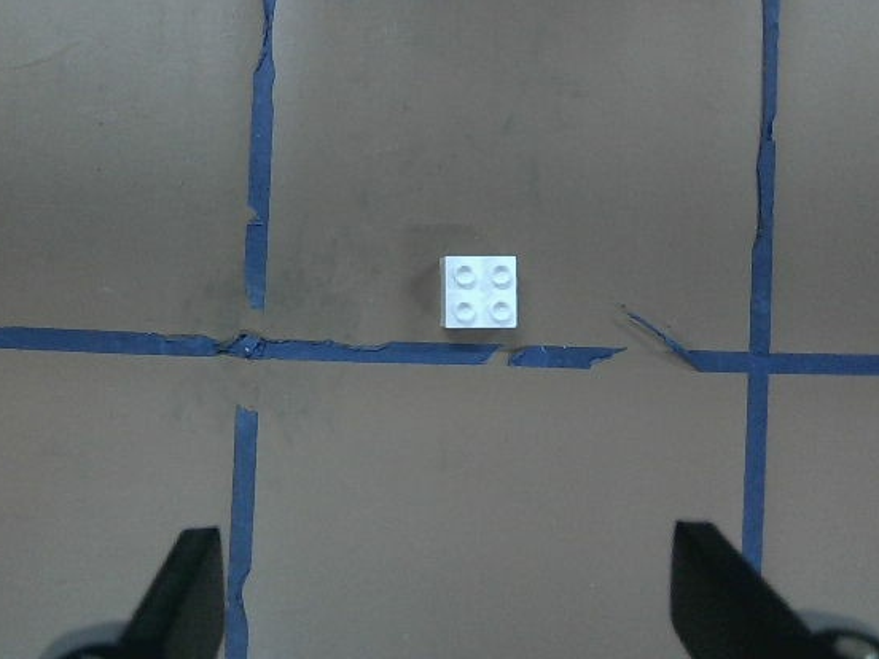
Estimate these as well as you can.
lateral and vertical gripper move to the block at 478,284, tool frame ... Right by 27 millimeters, then up by 40 millimeters
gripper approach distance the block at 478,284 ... 168 millimeters
